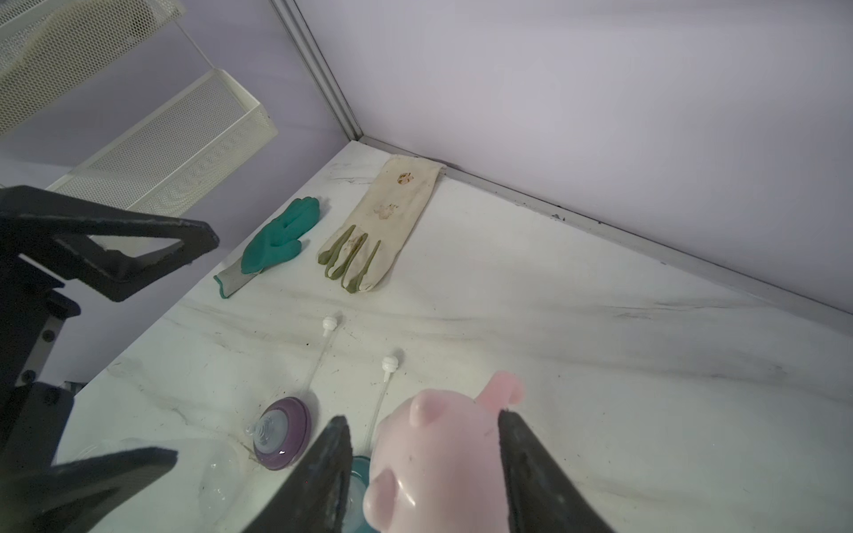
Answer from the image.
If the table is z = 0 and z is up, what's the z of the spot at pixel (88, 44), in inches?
12.5
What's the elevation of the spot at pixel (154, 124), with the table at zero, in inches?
8.5
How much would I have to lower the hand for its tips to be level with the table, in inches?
8.5
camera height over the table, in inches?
12.4
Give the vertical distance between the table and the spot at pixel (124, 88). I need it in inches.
10.5
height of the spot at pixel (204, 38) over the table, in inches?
10.3
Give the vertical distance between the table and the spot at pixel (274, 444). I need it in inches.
1.1
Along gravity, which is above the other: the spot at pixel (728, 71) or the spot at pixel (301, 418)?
spot at pixel (728, 71)
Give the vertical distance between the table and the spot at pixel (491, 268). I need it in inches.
0.0
